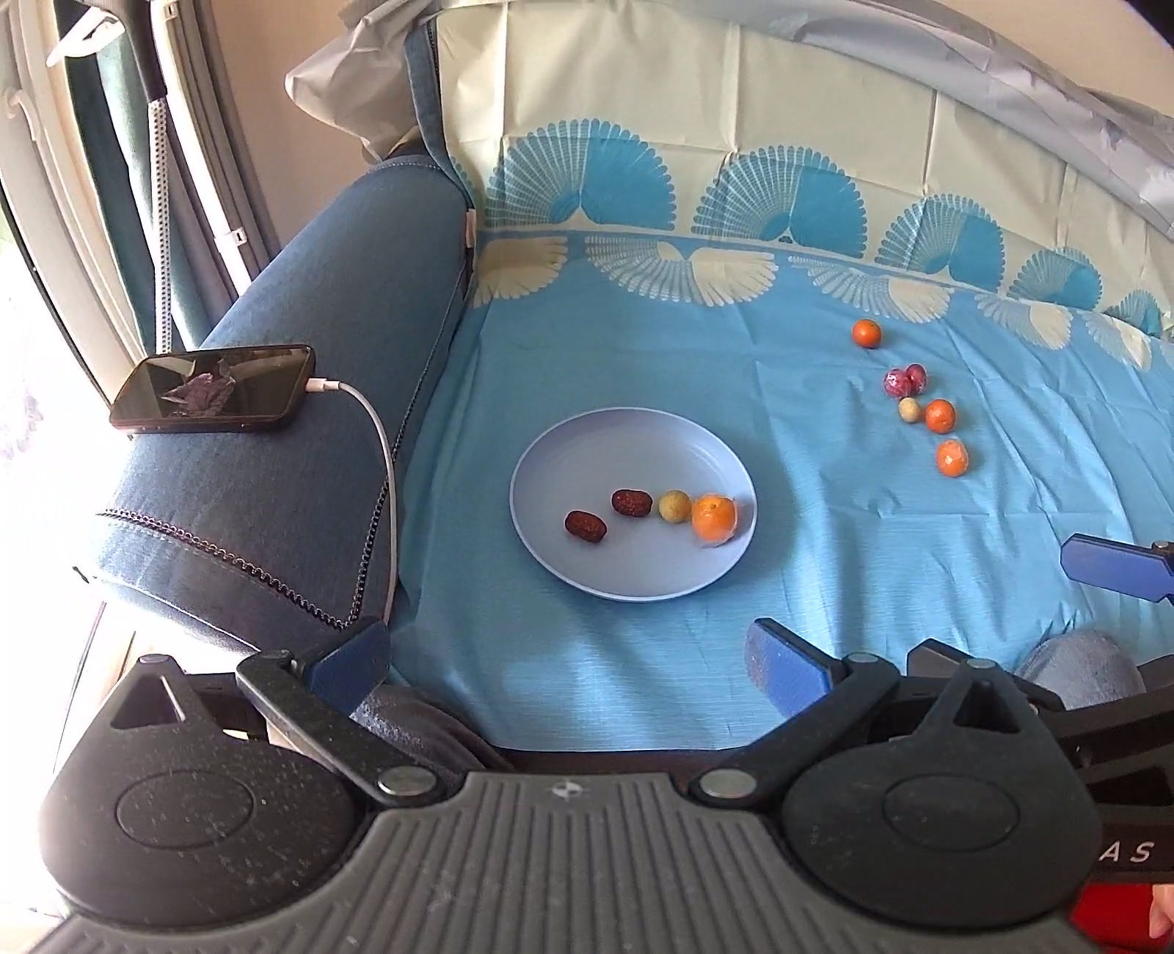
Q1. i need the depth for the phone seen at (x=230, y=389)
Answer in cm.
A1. 31.5cm.

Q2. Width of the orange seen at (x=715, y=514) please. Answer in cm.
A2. 3.5cm.

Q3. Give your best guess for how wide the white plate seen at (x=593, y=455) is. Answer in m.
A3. 0.198m.

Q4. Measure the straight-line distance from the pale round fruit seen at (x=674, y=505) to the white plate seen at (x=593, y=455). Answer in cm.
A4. 9.1cm.

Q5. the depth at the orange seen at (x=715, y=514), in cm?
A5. 40.5cm.

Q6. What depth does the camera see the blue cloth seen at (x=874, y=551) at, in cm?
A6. 41.2cm.

